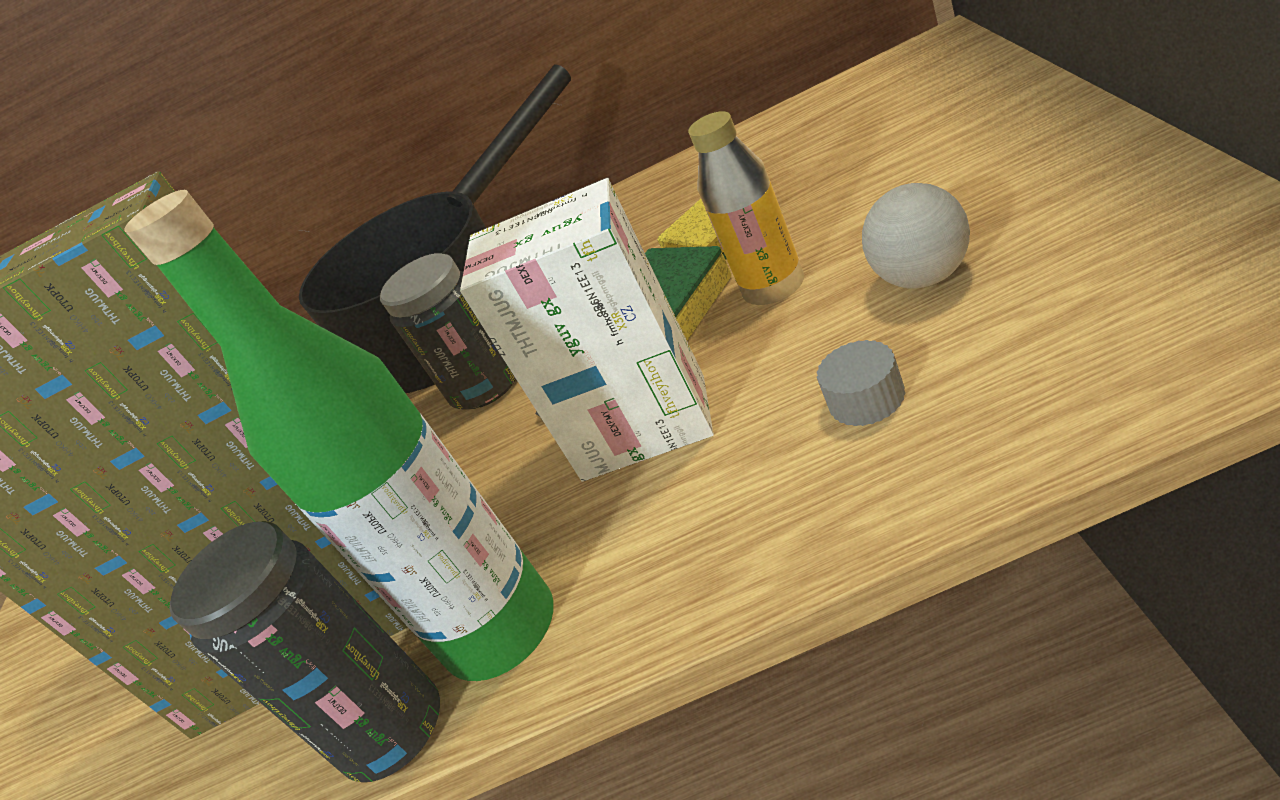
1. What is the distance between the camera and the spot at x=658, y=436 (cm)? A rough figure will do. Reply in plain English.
I'd estimate 63 centimeters.
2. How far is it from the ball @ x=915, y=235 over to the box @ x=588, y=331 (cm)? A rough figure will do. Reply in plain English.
Just about 22 centimeters.
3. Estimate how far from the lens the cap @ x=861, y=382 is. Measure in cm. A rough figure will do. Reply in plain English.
I'd say 57 centimeters.
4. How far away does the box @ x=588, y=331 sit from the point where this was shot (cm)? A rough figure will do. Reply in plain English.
Somewhere near 57 centimeters.
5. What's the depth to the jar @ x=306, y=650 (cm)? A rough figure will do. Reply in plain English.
47 centimeters from the camera.
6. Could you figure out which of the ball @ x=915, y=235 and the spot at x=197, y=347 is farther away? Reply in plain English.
The ball @ x=915, y=235 is deeper.
